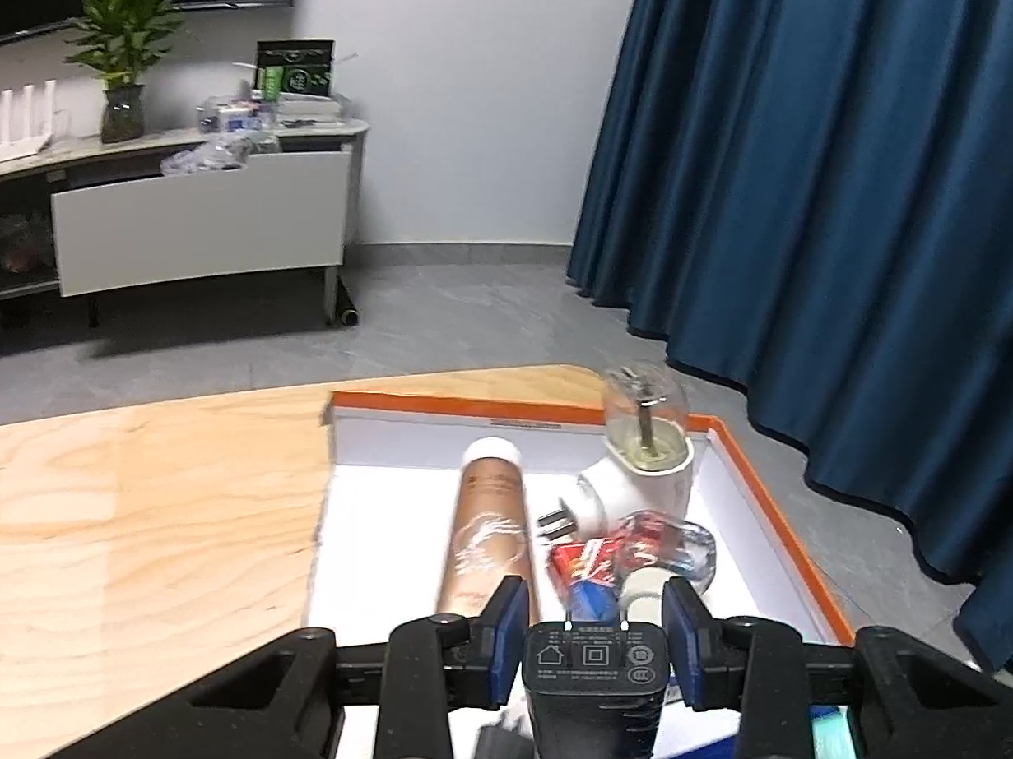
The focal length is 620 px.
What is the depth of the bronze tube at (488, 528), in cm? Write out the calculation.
Physical size ≈ 3.9 cm
Edge pixels: (453, 522), (530, 536)
Apparent size = √((530 − 453)² + (536 − 522)²) = 78 px
Depth = focal length × physical size ÷ apparent size = 620 × 3.9 ÷ 78 = 31.0 cm
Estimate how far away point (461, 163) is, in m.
1.571
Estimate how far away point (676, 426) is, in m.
0.310
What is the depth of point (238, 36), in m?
1.051
